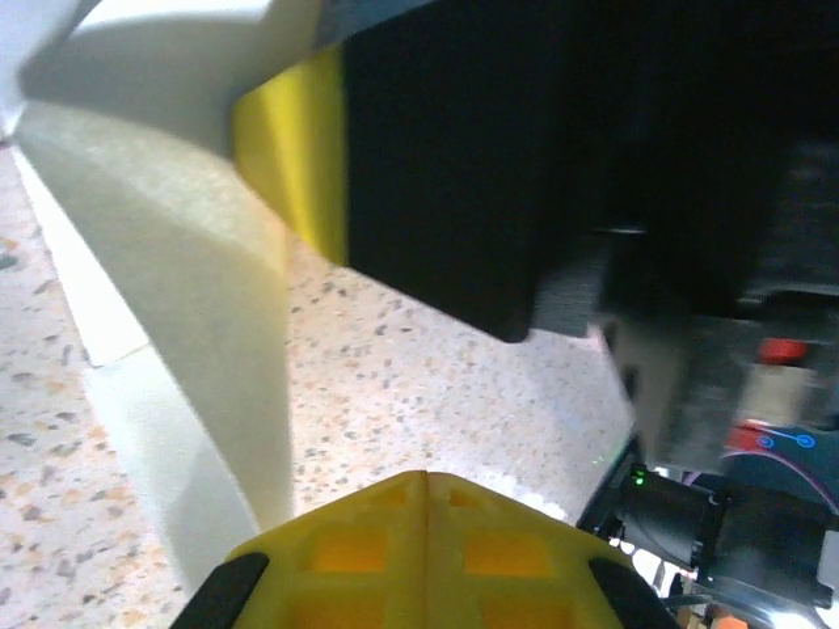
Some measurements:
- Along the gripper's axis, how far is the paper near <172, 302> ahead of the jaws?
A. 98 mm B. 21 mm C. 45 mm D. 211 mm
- B
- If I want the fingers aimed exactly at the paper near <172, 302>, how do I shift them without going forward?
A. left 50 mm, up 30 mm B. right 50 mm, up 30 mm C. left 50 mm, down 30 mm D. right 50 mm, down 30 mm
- A
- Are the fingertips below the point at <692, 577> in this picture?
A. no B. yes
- A
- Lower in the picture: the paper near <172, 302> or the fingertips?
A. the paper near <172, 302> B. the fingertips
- B
